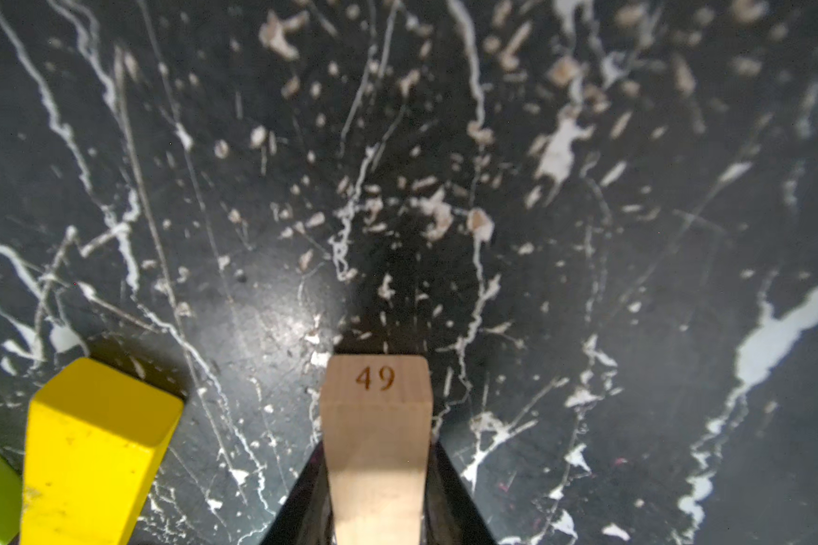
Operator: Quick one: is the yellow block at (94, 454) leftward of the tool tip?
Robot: Yes
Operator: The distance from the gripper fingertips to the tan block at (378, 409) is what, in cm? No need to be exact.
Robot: 4 cm, roughly.
